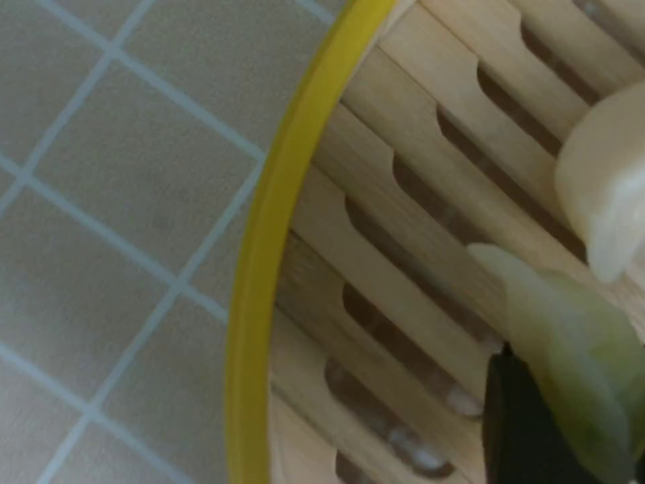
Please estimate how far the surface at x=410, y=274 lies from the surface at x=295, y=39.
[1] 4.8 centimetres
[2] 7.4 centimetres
[2] 7.4 centimetres
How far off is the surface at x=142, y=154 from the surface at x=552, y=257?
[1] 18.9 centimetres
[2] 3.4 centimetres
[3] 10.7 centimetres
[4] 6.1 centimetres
[3] 10.7 centimetres
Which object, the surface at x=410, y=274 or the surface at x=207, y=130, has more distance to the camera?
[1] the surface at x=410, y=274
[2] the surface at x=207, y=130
[2] the surface at x=207, y=130
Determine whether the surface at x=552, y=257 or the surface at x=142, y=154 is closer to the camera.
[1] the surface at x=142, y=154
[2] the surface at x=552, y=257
[2] the surface at x=552, y=257
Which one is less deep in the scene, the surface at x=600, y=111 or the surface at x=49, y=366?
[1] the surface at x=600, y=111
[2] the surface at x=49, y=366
[1] the surface at x=600, y=111
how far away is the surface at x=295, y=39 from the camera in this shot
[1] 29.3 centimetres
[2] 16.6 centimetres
[2] 16.6 centimetres
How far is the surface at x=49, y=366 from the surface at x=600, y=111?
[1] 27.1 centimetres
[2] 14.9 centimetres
[2] 14.9 centimetres
